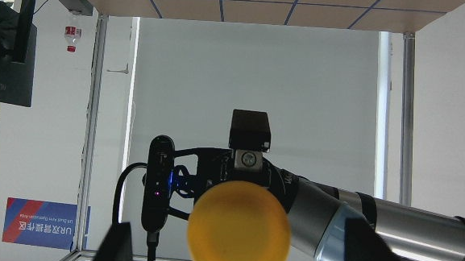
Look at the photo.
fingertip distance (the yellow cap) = 7.6 centimetres
